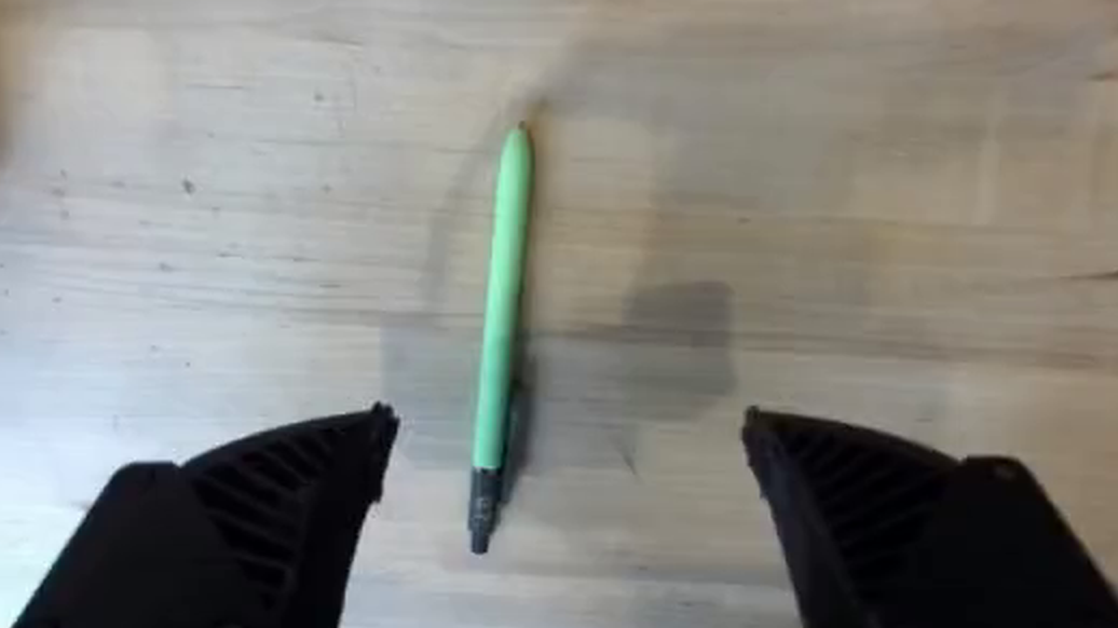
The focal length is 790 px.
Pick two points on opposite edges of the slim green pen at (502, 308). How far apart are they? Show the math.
Actual size ≈ 15.1 cm
Edge pixels: (480, 553), (519, 126)
Apparent size = √((519 - 480)² + (553 - 126)²) = 429 px
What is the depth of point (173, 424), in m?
0.288
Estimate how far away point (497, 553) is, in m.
0.296
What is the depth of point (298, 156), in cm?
26.0
